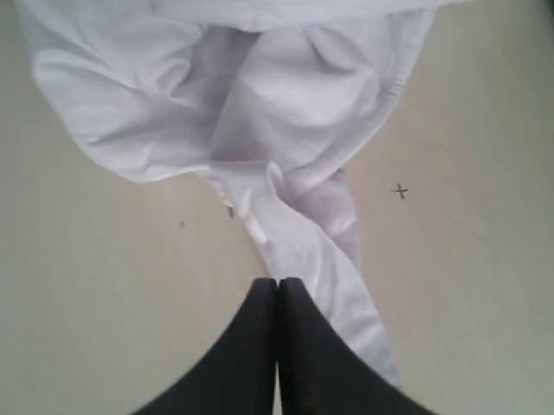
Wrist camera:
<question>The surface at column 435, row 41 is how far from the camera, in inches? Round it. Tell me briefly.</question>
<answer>In this image, the depth of the surface at column 435, row 41 is roughly 11 inches.</answer>
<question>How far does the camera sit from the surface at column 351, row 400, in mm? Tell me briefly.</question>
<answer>The distance from the camera to the surface at column 351, row 400 is 64 millimeters.</answer>
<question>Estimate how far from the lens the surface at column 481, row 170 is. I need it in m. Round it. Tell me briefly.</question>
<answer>The surface at column 481, row 170 appears at a camera distance of 0.26 meters.</answer>
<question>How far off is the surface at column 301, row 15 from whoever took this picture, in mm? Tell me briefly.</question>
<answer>The surface at column 301, row 15 has a depth from the camera of 243 millimeters.</answer>
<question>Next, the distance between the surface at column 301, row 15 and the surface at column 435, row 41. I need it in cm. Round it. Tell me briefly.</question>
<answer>Straight-line distance, the surface at column 301, row 15 to the surface at column 435, row 41: 9 centimeters.</answer>
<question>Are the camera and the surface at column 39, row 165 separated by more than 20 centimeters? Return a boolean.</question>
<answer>True</answer>
